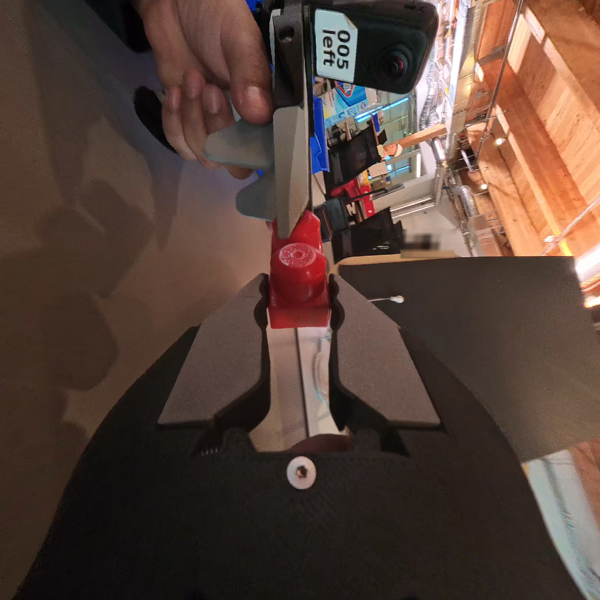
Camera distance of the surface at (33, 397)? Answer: 0.11 m
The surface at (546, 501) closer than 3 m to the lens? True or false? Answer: false
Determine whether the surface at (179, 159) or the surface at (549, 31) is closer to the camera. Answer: the surface at (179, 159)
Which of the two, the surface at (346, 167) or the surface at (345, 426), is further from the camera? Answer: the surface at (346, 167)
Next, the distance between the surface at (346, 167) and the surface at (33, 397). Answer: 2.79 m
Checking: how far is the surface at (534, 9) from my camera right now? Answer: 3.01 m
